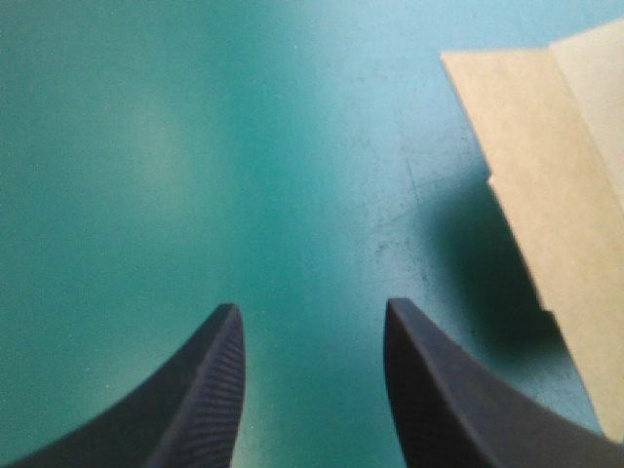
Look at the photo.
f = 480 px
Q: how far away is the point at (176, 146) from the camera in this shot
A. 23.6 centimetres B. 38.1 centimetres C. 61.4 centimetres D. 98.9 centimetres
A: B
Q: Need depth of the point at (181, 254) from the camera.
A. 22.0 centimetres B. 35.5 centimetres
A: B
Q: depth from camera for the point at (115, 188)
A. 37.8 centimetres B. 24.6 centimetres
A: A
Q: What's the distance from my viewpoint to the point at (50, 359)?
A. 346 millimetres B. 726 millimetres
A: A
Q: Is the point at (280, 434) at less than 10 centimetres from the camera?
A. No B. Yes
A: A
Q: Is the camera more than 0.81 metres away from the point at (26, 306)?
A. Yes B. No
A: B
